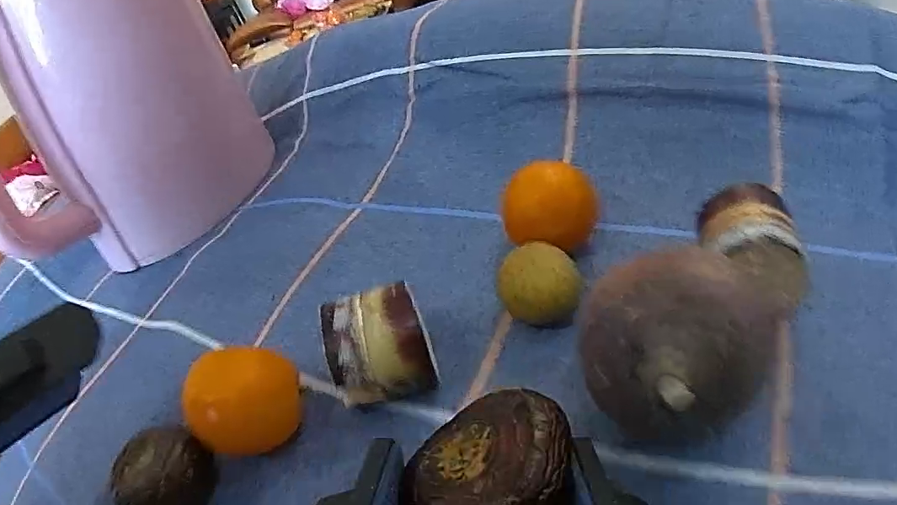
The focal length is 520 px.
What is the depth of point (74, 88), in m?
0.18
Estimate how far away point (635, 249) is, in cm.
17.9
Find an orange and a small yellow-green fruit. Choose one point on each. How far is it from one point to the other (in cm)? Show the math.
Orange: pixel (239, 394), depth ≈ 13.9 cm
Small yellow-green fruit: pixel (538, 283), depth ≈ 15.4 cm
Difference across the image ≈ 9.4 cm
Depth difference = 15.4 − 13.9 = 1.5 cm
Total distance = √(difference across the image² + depth difference²) = √(9.4² + 1.5²) = 9.5 cm
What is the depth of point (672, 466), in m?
0.12
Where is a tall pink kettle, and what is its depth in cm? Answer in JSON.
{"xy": [117, 74], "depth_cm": 19.6}
